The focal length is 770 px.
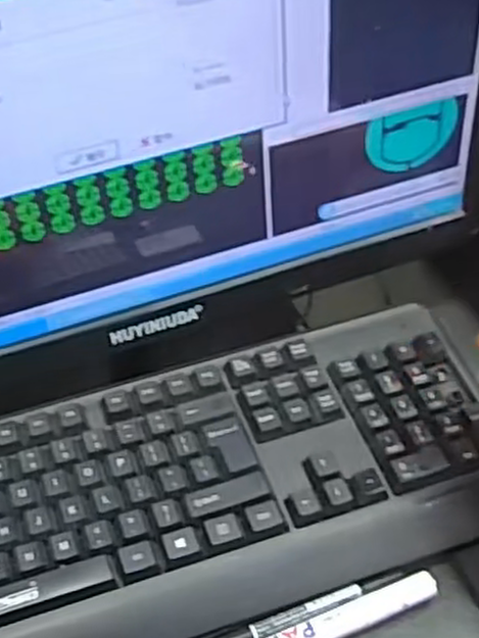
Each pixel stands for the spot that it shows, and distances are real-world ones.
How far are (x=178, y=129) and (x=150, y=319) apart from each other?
0.354 feet

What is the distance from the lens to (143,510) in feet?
1.333

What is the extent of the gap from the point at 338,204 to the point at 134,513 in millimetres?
212

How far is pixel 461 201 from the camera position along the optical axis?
49.7cm

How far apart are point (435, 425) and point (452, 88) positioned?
187 millimetres

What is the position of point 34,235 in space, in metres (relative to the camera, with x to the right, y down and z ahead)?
(-0.105, -0.042, 0.399)

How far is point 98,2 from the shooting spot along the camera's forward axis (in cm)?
35.8

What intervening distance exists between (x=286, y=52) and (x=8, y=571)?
0.297m

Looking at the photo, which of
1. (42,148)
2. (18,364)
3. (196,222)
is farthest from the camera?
(196,222)

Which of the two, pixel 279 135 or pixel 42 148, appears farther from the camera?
pixel 279 135

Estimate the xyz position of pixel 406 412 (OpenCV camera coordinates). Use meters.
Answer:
(0.098, 0.056, 0.454)

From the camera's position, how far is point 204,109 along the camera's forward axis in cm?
40.4

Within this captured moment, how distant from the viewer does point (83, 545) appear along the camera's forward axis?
39.2cm

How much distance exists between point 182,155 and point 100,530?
20.1cm

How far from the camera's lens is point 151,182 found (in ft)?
1.348

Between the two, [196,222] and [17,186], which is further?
[196,222]

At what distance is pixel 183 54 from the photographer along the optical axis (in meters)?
0.385

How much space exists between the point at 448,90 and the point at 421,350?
146 mm

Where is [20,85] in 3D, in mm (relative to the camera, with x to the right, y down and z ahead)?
(-99, -103, 362)

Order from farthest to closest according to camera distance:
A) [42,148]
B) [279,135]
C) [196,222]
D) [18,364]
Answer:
[196,222] → [18,364] → [279,135] → [42,148]

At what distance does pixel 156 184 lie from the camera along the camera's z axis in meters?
0.413

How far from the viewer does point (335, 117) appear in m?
0.440

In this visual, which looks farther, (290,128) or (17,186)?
(290,128)
